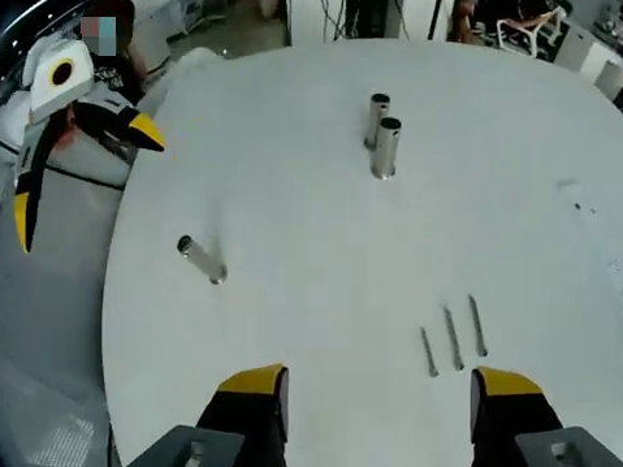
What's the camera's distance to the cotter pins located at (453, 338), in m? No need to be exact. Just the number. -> 0.18
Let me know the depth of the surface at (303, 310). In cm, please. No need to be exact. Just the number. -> 21
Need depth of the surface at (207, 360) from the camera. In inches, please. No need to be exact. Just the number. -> 8
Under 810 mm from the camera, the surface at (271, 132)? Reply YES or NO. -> YES.
